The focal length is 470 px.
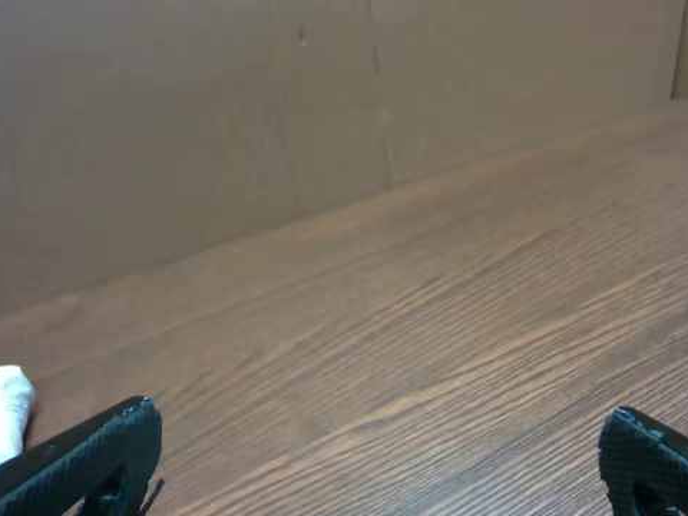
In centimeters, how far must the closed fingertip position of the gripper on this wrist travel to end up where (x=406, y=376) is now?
26.8

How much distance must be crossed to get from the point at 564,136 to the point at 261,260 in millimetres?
575

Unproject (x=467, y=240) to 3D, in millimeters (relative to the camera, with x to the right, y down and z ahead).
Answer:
(143, -20, 525)

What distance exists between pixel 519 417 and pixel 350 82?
472mm

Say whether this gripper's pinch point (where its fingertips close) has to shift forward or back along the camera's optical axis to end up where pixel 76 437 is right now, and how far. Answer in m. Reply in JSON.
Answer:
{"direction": "back", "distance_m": 0.018}

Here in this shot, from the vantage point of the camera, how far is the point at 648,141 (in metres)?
0.709

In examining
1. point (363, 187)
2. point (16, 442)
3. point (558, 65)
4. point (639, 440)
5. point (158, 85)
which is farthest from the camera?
point (558, 65)

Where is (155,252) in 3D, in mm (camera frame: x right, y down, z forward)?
(-232, -6, 597)

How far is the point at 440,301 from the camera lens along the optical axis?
1.412 ft

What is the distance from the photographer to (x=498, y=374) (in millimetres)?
338

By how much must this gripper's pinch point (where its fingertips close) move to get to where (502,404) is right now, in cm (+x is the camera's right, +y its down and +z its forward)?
(10.2, 6.8, 21.8)

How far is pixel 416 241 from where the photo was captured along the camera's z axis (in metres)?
0.543

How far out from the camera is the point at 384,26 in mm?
604

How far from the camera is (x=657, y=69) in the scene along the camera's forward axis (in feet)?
2.794

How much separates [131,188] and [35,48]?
15.8cm

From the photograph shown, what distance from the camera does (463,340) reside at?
37.8 centimetres

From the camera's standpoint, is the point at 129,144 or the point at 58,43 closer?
the point at 58,43

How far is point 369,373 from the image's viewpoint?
0.365 meters

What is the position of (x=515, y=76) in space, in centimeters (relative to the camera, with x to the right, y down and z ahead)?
(27.2, -28.8, 71.8)

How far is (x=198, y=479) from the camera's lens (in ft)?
1.011

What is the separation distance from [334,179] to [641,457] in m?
0.602

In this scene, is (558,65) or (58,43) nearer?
(58,43)

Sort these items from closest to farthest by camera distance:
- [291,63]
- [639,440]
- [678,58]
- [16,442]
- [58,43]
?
[639,440] → [16,442] → [58,43] → [291,63] → [678,58]

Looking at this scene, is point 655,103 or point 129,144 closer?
point 129,144

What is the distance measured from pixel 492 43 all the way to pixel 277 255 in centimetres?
45.1

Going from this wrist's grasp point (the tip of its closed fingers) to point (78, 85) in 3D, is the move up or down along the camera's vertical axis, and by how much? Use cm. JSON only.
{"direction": "up", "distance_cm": 21.1}

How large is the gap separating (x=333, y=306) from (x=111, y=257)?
297 mm
